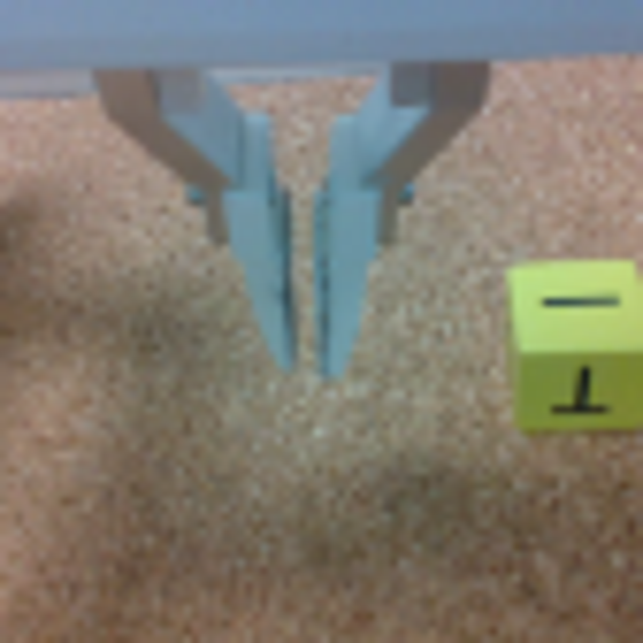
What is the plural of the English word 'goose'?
The plural of 'goose' is 'geese'.
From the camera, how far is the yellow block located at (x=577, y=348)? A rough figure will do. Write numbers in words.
Twenty centimetres.
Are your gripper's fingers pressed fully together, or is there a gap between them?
There is a narrow gap between my gripper's fingers.
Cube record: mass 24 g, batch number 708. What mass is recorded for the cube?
The cube's recorded mass is 24 g.
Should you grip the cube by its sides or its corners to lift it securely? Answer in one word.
Sides
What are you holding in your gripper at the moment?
I'm not holding anything.
